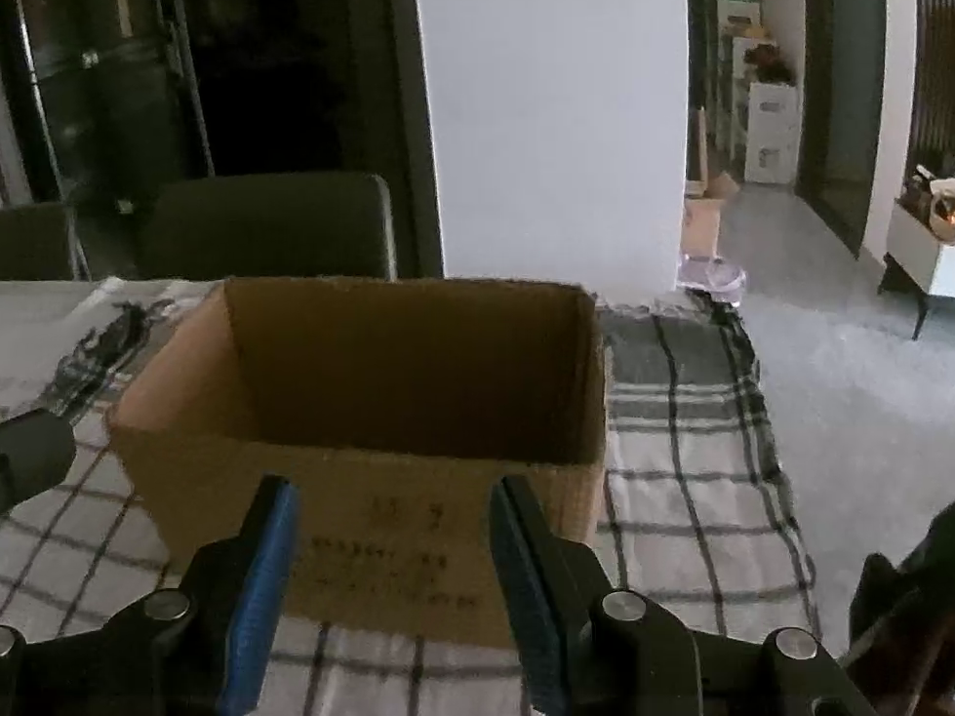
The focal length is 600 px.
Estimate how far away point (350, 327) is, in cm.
37.3
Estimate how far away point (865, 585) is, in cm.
32.1
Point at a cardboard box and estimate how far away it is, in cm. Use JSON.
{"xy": [392, 399], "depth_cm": 39.4}
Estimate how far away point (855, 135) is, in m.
2.094
